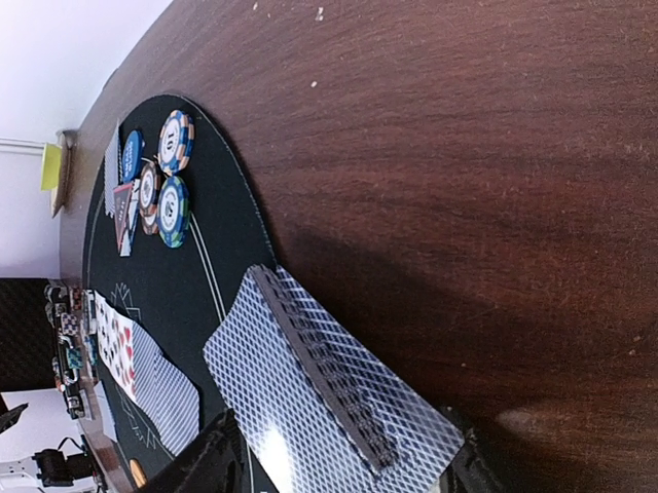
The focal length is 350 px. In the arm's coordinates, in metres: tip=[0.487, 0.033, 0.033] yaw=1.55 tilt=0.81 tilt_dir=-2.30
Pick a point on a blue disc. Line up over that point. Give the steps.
Blue disc: pixel (131, 159)
Going straight down, the gripper lands at: (339, 430)
Error right in the image ≈ -0.229 m
Error up in the image ≈ 0.141 m
Image right, in the arm's axes = (cos(yaw), sin(yaw)) = (cos(1.55), sin(1.55)) = (0.021, 1.000)
Image up, in the arm's axes = (-sin(yaw), cos(yaw)) = (-1.000, 0.021)
Move = error right × image right + error up × image up = -0.229 × (0.021, 1.000) + 0.141 × (-1.000, 0.021) = (-0.146, -0.226) m
Target = tip + move = (0.487, 0.033) + (-0.146, -0.226) = (0.341, -0.193) m
Distance to move = √((-0.146)² + (-0.226)²) = 0.269 m
Lined up before the move (within 0.02 m)? 0.269 ≥ 0.02, so no
